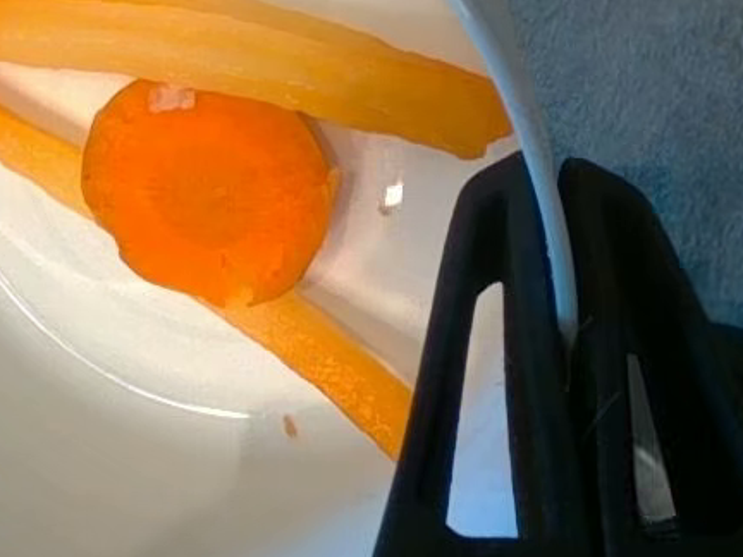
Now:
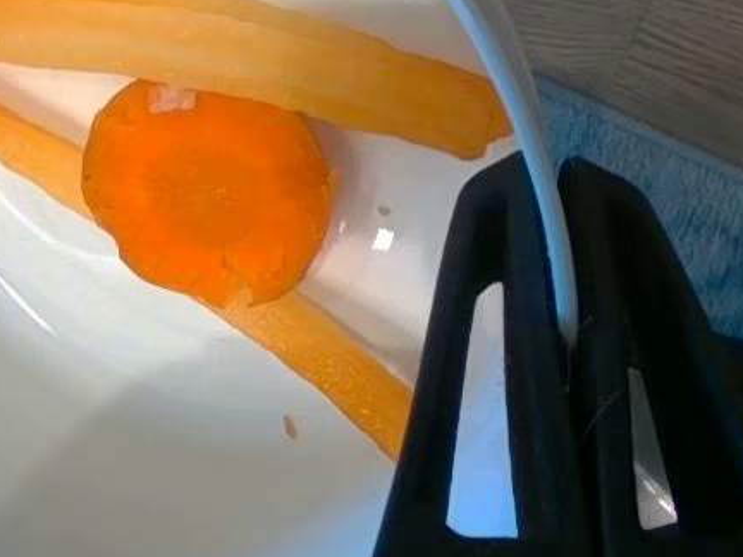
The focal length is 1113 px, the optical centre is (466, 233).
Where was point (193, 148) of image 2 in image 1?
moved
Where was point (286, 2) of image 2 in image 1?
moved
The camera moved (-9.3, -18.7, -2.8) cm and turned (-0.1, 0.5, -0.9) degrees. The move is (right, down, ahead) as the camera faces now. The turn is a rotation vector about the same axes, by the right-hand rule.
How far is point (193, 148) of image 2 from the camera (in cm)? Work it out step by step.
Same point in image 1: it moved, so can't triangulate
Depth by eye ≈ 13.3 cm
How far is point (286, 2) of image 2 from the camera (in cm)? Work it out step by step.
Same point in image 1: it moved, so can't triangulate
Depth by eye ≈ 13.0 cm
